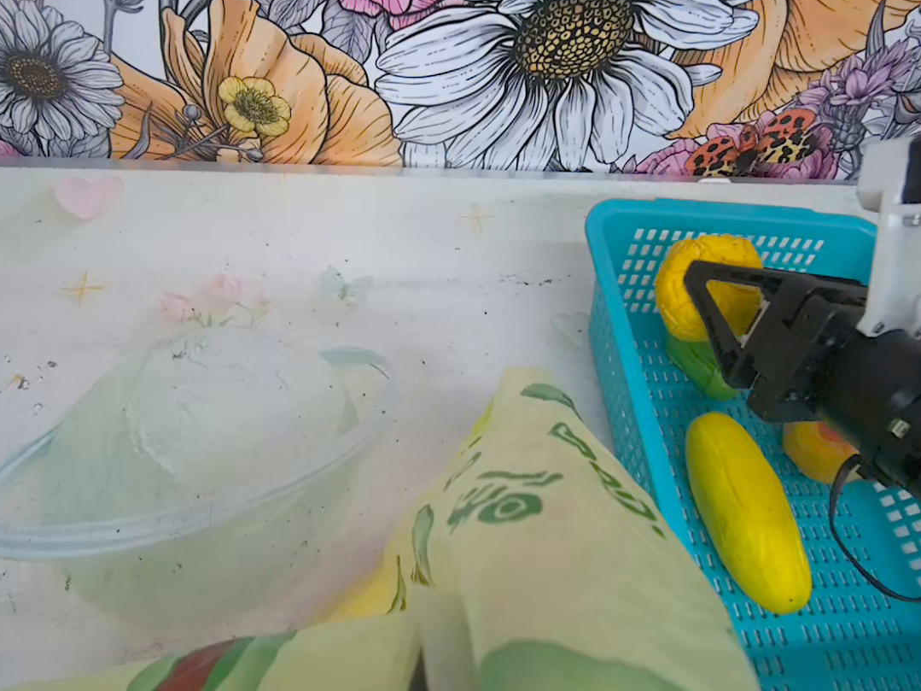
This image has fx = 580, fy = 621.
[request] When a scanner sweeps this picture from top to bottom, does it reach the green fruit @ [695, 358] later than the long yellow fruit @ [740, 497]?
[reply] No.
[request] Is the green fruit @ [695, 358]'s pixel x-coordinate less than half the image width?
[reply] No.
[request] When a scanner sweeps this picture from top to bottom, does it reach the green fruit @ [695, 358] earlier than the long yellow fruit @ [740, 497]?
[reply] Yes.
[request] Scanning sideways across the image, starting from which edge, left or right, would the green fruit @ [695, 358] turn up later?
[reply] Left.
